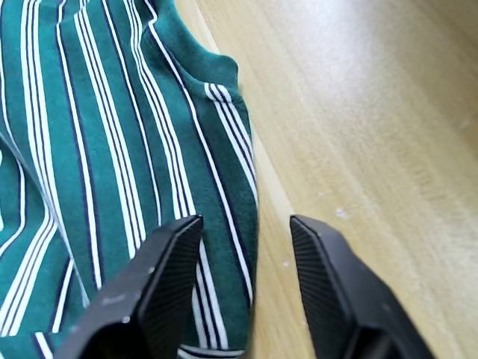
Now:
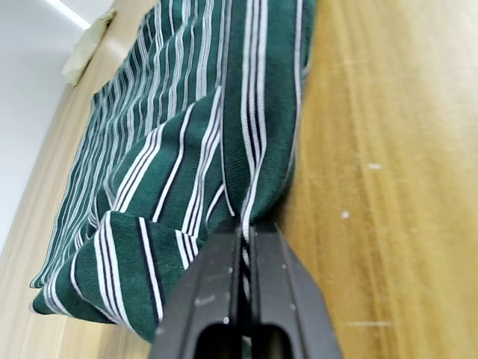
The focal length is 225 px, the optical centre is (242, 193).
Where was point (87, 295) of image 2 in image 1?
out of view
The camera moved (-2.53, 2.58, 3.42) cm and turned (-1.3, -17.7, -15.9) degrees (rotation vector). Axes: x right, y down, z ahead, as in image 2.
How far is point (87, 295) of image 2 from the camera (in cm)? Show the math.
Match in image 1: out of view, so can't triangulate
Estimated depth ≈ 10.1 cm
